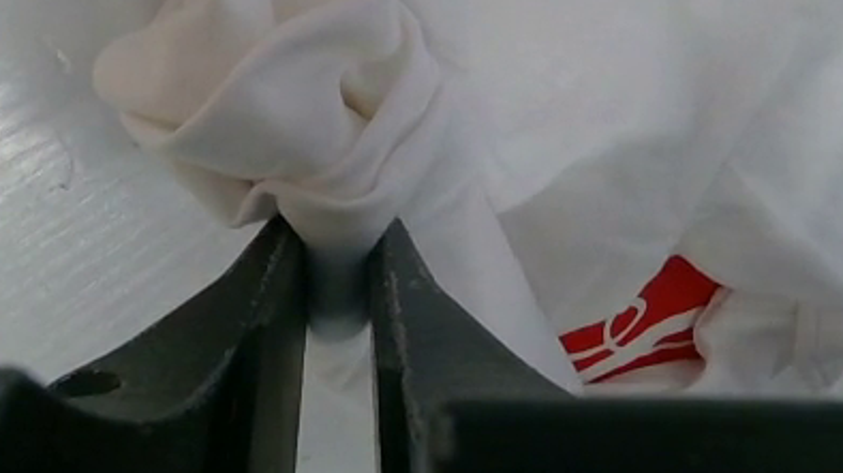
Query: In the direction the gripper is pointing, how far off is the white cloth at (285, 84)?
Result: 0.5 in from the fingertips.
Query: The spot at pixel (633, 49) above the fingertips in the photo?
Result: Yes.
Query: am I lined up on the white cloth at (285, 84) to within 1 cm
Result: No
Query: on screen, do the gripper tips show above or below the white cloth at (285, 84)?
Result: The gripper tips appear below the white cloth at (285, 84) in the picture.
